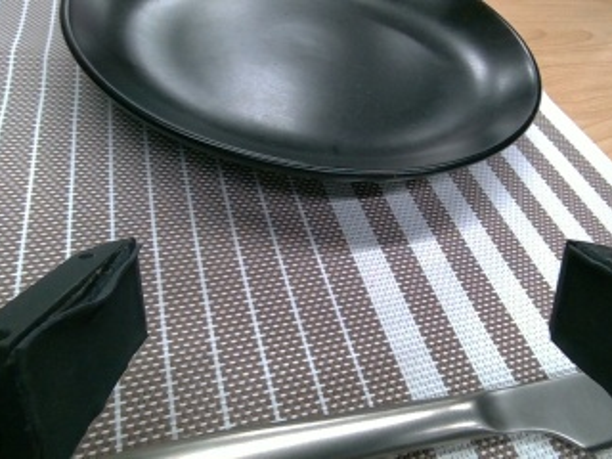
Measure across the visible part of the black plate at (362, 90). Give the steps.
Actual size ≈ 17.4 cm
Opposite edges: (104, 89), (540, 89)
Size in the image = 540 − 104 = 436 px
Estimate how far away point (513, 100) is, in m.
0.18
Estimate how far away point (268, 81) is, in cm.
19.3
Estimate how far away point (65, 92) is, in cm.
17.2
